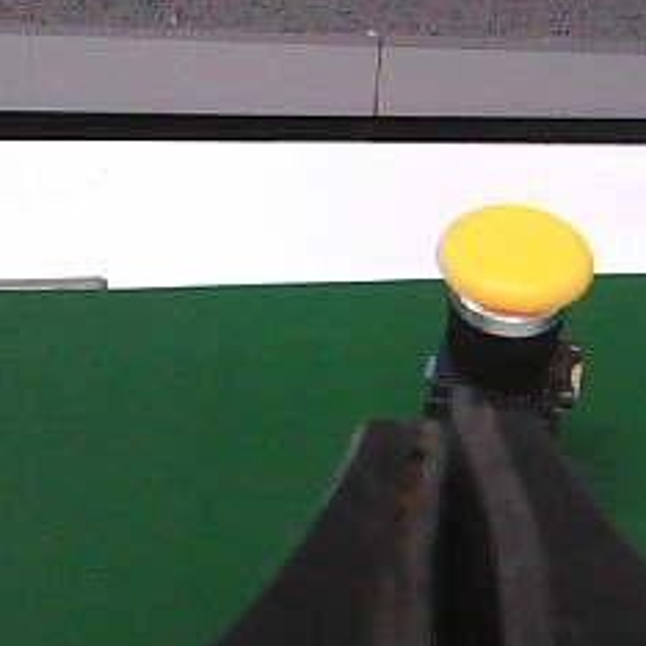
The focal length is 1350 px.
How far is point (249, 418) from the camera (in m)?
0.38
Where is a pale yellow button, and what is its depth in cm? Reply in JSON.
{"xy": [514, 258], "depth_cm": 32.7}
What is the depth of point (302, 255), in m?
0.54
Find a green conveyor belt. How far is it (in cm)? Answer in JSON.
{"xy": [42, 490], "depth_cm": 34.8}
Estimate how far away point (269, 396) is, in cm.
38.2
